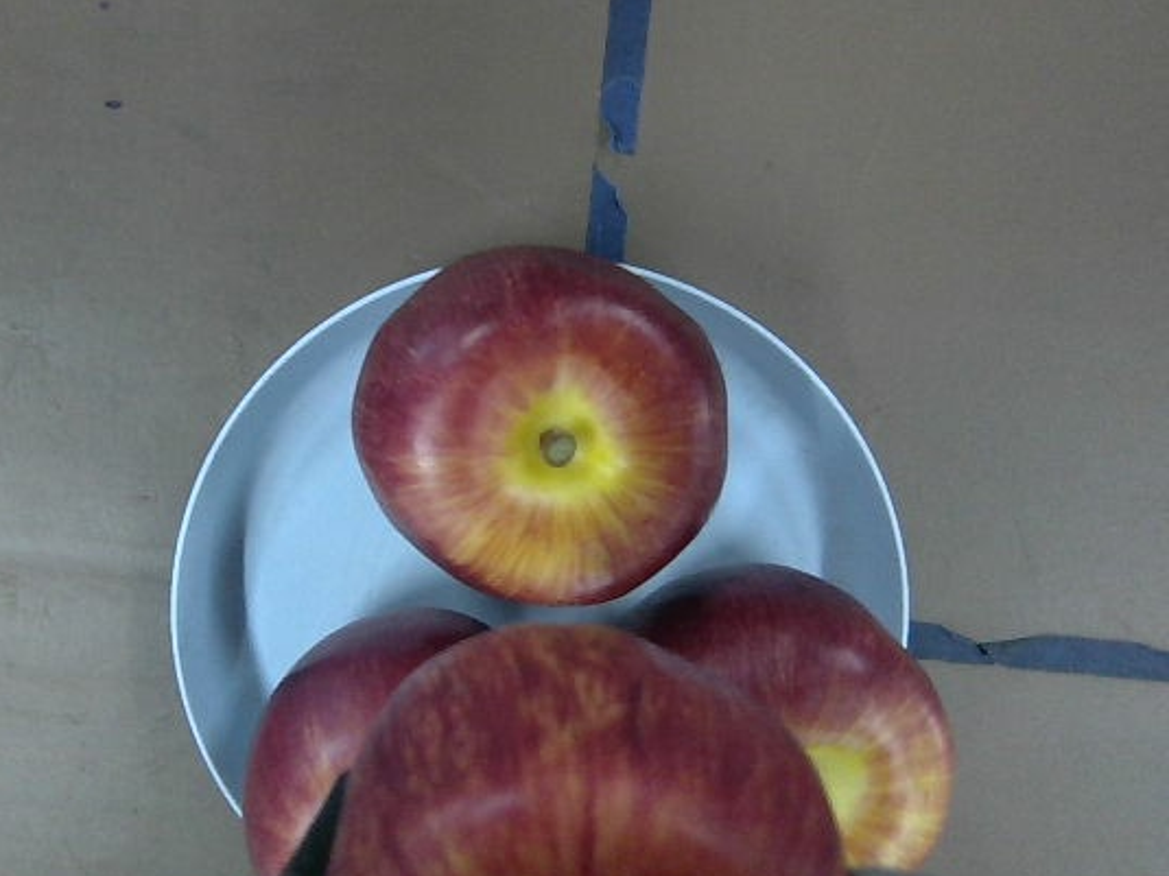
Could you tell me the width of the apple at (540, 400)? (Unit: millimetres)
Something like 74 mm.
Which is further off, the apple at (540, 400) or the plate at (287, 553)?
My answer is the plate.
